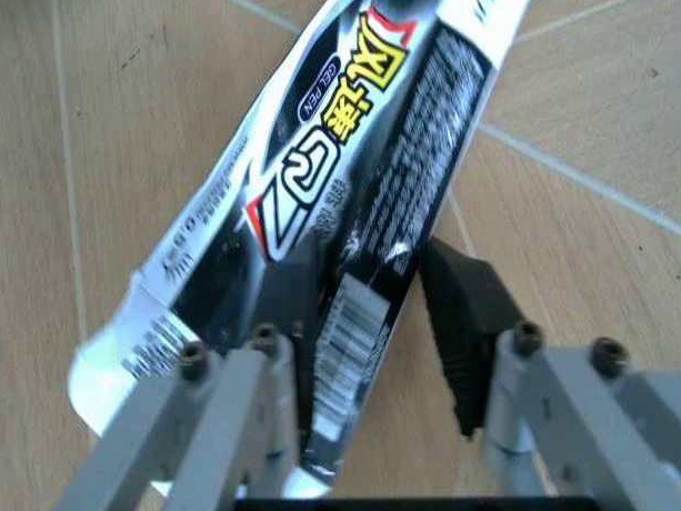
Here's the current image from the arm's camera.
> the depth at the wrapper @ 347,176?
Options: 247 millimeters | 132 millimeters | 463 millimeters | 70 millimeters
132 millimeters
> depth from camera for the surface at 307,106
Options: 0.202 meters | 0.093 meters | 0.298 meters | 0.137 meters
0.137 meters
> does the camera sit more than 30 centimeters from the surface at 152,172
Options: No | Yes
No
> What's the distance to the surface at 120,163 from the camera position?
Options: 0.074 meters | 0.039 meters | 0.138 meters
0.138 meters
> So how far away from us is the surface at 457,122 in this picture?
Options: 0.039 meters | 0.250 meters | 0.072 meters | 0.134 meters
0.134 meters
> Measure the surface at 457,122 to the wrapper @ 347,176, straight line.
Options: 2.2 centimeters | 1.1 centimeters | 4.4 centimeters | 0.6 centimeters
4.4 centimeters
